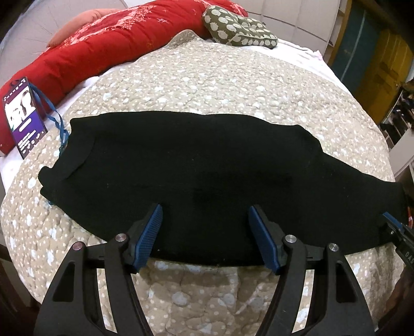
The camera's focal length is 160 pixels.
(1) farther from camera: the spot at column 266, row 185 or the quilt @ column 207, row 85?
Solution: the quilt @ column 207, row 85
(2) Which is the closer of the two, the spot at column 122, row 244 or the spot at column 337, row 193?
Solution: the spot at column 122, row 244
(3) From the camera, how far is the spot at column 149, row 243?
Solution: roughly 8.2 cm
(4) What's the as-the-crow-flies distance from the spot at column 266, row 185 to the spot at column 122, row 244?
Solution: roughly 11.8 cm
(5) If I'm looking through this camera, how far away is the spot at column 220, row 227?
Solution: roughly 11.3 cm
(6) Does the spot at column 166, row 196 sit beyond the 7.7 cm mark from the camera?
Solution: yes
(7) Please determine how far apart the spot at column 166, row 196 and the spot at column 245, row 56 are.
Solution: roughly 43.9 cm
